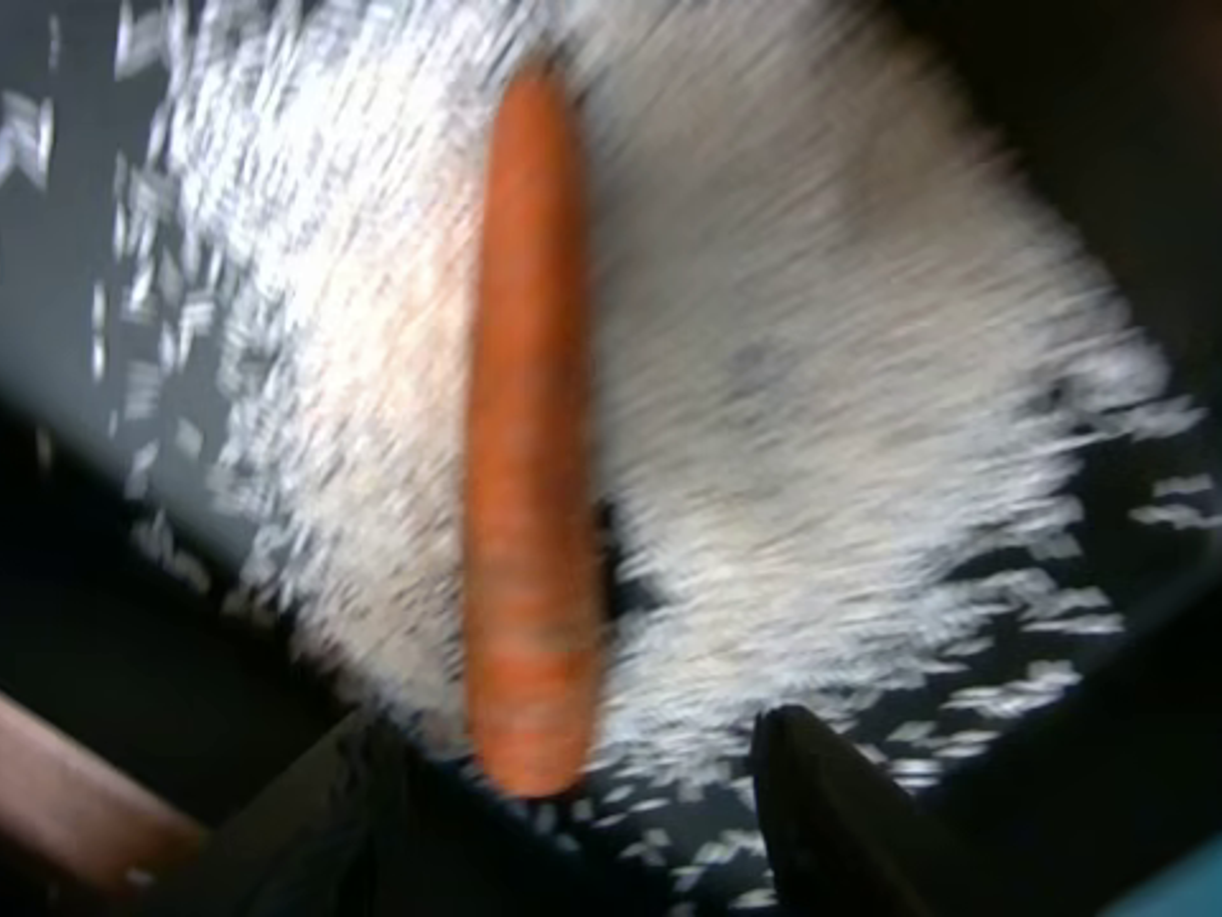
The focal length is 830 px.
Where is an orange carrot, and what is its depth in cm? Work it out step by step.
Position in the image: (533, 615)
Endpoints: (533, 64), (533, 796)
Apparent size = 796 - 64 = 732 px
Actual size: about 13.3 cm
Depth = focal length * actual size / apparent size = 830 * 13.3 / 732 = 15.1 cm
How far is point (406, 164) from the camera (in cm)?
14.3
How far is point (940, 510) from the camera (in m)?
0.169
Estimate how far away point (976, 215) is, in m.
0.148
